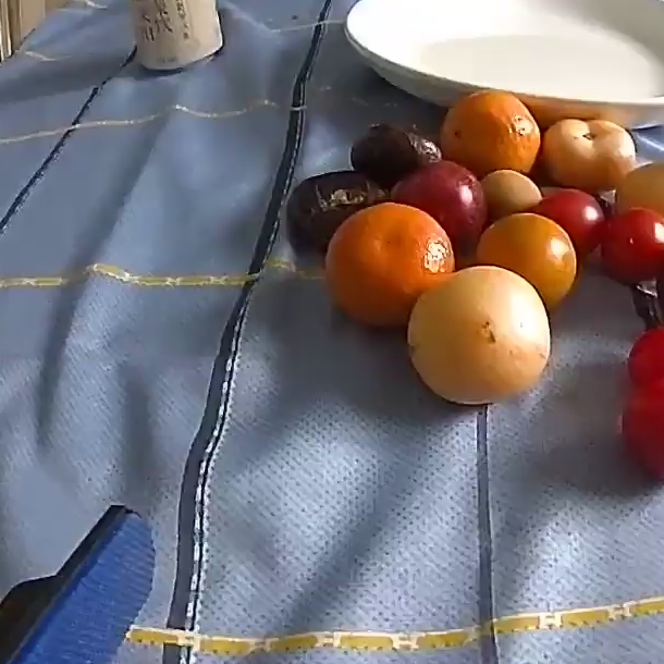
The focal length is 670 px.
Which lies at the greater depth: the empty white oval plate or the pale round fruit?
empty white oval plate
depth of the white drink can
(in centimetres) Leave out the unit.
40.7
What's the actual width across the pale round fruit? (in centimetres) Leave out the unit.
4.6
